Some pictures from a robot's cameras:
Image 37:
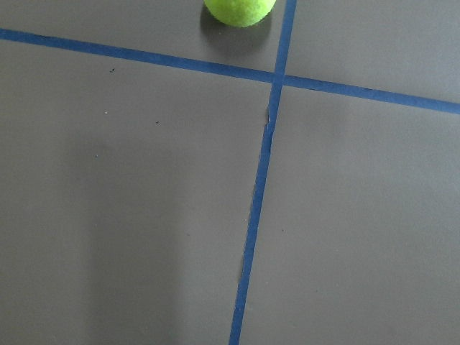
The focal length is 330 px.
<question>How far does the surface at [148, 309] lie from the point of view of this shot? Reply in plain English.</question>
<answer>It's about 33.6 cm away.</answer>
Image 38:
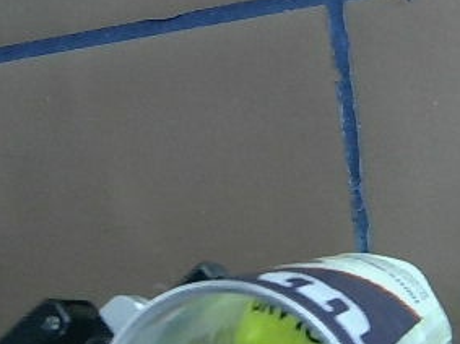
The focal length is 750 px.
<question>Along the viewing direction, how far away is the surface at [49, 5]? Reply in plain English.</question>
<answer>Close to 44.9 cm.</answer>
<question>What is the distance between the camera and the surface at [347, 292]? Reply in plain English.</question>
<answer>Its depth is about 23.4 cm.</answer>
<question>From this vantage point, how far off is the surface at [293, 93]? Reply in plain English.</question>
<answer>Estimated at 40.7 cm.</answer>
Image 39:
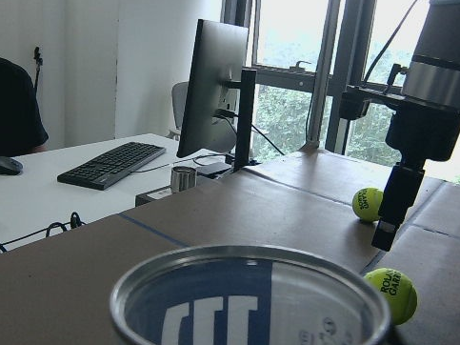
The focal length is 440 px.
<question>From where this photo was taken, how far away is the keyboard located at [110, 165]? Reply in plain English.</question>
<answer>Around 131.3 cm.</answer>
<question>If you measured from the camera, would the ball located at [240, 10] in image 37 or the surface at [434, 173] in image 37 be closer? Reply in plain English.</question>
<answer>Pretty sure it's the ball located at [240, 10] in image 37.</answer>
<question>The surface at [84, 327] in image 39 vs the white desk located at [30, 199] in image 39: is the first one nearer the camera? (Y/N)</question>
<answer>Y</answer>
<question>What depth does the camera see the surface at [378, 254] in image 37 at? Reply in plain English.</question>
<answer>About 33.5 cm.</answer>
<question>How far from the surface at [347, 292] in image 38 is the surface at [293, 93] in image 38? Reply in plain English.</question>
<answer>About 19.0 cm apart.</answer>
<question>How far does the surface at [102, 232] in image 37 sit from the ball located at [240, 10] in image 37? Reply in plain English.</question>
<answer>About 24.1 cm apart.</answer>
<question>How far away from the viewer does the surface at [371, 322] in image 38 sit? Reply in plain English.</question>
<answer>22.9 cm or so.</answer>
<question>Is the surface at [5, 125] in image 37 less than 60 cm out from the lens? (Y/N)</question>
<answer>Y</answer>
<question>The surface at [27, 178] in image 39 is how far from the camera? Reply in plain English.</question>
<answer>Estimated at 117.8 cm.</answer>
